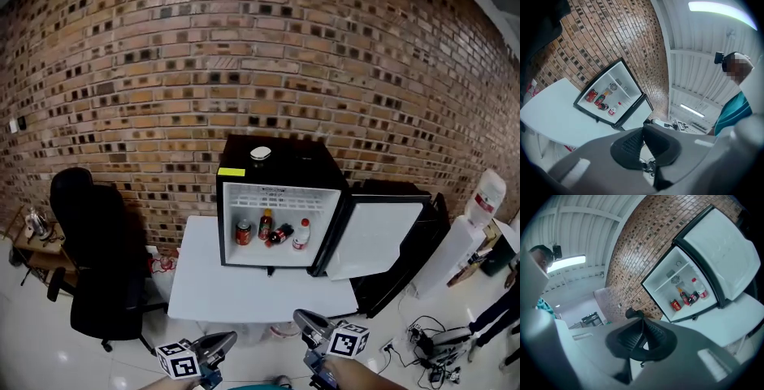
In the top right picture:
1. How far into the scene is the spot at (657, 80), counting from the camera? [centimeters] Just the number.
131.6
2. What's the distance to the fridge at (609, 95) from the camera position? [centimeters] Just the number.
55.3
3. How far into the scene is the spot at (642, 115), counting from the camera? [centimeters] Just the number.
68.5
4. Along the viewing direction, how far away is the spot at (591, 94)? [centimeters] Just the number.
34.9
